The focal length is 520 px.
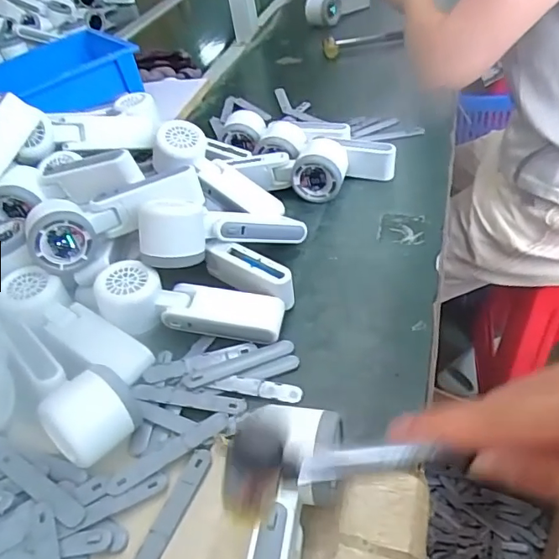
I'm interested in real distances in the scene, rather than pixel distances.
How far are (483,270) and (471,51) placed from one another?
0.37 m

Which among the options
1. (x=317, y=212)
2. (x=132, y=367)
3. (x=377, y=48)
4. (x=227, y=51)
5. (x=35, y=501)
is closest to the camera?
(x=35, y=501)

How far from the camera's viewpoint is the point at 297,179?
59.5cm

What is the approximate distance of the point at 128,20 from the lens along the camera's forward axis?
58.83 inches

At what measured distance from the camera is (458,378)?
3.862 ft

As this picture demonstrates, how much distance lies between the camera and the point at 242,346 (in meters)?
0.45

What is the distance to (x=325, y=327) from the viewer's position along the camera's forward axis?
0.47 meters

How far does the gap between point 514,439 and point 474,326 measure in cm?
114.6

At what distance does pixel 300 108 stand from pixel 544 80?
0.33m

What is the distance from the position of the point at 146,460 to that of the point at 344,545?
150mm

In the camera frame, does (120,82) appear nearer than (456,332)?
Yes

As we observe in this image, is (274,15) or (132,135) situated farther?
(274,15)

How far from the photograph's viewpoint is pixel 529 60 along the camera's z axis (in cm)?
69.7

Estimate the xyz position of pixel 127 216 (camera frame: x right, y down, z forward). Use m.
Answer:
(-0.144, -0.060, 0.494)

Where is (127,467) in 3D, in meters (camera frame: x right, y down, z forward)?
(-0.110, 0.137, 0.378)

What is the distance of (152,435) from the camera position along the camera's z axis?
396 millimetres

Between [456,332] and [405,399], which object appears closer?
[405,399]

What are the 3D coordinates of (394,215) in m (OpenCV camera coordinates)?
(0.124, -0.069, 0.564)

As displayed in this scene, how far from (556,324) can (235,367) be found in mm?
671

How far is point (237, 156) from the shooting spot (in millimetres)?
633

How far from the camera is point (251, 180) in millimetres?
591

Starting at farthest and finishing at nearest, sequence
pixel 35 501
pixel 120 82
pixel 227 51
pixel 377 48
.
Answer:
pixel 227 51
pixel 377 48
pixel 120 82
pixel 35 501

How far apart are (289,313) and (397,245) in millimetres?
139
